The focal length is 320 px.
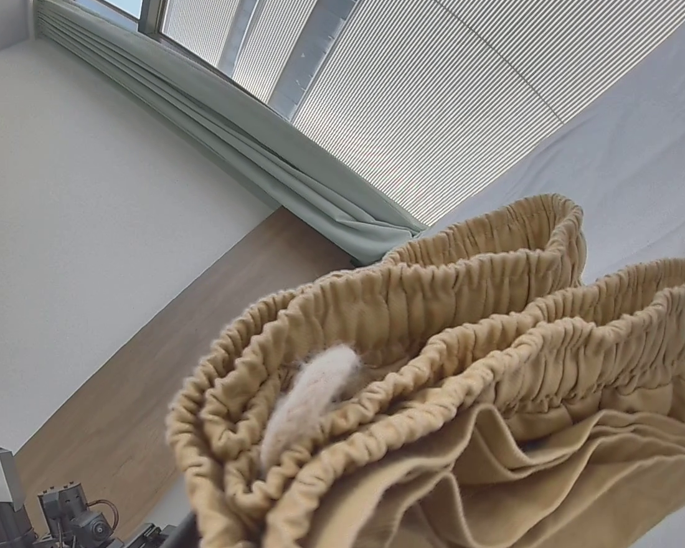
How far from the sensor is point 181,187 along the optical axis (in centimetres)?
122.8

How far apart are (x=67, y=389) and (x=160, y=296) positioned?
1.402ft

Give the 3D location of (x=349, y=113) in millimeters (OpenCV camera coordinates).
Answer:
(44, -592, 1156)

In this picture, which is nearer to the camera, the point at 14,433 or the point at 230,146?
the point at 14,433

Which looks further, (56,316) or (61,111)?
(61,111)

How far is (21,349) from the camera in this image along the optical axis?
0.634m

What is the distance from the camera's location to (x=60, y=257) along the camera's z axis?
0.832 meters

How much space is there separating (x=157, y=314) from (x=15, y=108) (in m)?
1.366

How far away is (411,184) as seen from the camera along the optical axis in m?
1.207

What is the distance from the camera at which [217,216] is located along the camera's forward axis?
124.7 centimetres

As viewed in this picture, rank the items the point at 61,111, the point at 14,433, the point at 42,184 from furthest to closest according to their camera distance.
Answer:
the point at 61,111, the point at 42,184, the point at 14,433

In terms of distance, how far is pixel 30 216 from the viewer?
2.722 feet

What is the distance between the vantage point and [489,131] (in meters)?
1.002

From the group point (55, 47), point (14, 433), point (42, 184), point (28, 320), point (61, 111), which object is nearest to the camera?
point (14, 433)

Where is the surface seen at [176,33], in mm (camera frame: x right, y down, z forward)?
(-730, -1203, 1247)

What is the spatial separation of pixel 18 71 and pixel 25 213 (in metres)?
1.125

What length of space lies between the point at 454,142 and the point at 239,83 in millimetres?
919

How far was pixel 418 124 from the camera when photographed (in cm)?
108.3

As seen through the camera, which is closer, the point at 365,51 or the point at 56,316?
the point at 56,316

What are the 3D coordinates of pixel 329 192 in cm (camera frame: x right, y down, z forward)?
(-4.3, -31.4, 125.3)

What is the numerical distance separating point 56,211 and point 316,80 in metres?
1.094

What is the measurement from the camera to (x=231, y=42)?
1177 millimetres

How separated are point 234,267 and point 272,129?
0.553 m
